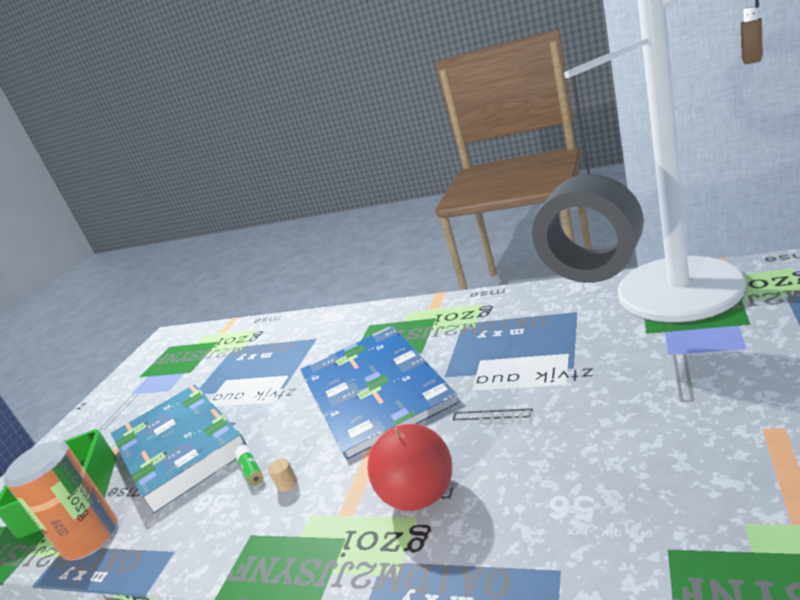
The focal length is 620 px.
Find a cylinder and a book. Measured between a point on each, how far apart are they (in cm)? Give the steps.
Cylinder: pixel (282, 474), depth ≈ 67.9 cm
Book: pixel (176, 446), depth ≈ 77.9 cm
Gap across the image ≈ 15.2 cm
Depth gap = 77.9 - 67.9 = 10.0 cm
Distance = √(gap across the image² + depth gap²) = √(15.2² + 10.0²) = 18.2 cm
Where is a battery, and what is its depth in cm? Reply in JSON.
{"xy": [248, 465], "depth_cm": 71.8}
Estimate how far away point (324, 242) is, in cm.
344.8
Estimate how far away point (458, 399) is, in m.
0.742
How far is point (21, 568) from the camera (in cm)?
70.4
